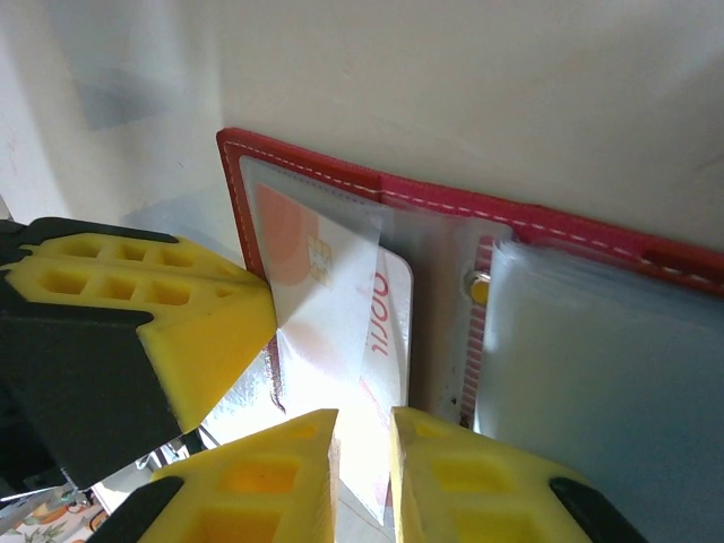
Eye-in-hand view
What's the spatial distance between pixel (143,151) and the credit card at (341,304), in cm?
10.5 cm
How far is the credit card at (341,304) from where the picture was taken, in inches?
4.1 in
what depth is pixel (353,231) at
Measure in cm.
9.0 cm
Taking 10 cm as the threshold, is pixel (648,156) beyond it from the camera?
No
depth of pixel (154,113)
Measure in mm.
139 mm
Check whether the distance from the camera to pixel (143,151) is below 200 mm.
Yes
